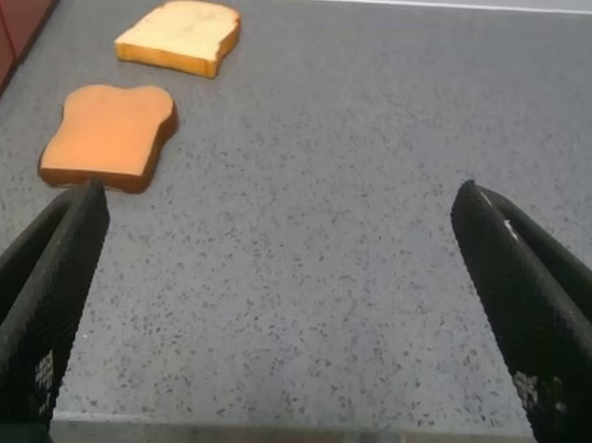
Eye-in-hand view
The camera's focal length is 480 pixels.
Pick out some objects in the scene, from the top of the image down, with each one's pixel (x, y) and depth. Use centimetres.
yellow bread slice: [186, 36]; 49.6 cm
yellow bread slice: [115, 136]; 37.3 cm

